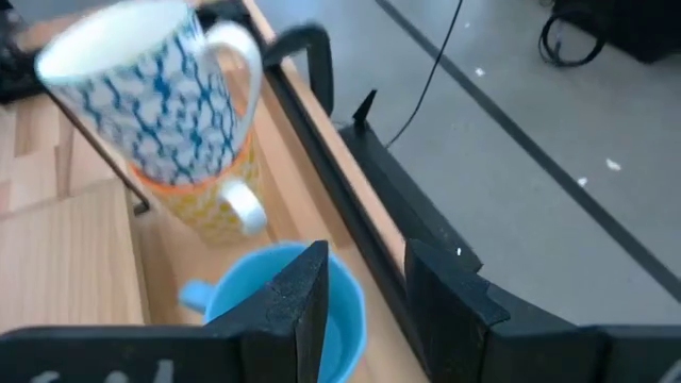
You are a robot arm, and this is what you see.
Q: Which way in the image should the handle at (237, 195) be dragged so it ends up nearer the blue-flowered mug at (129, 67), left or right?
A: left
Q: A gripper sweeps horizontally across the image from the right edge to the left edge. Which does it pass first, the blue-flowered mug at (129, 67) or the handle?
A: the handle
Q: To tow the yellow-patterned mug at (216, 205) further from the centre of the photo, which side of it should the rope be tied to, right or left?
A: left
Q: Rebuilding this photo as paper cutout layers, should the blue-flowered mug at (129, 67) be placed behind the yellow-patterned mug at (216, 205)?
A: no
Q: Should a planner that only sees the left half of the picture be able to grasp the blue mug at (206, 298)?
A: yes
